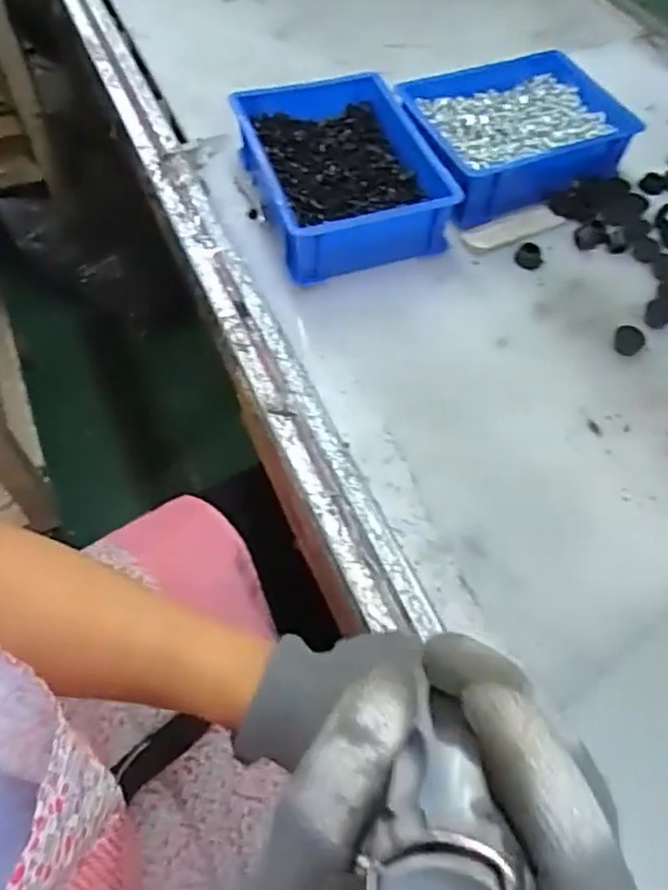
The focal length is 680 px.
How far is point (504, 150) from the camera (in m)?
0.637
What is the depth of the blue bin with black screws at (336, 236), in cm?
60.9
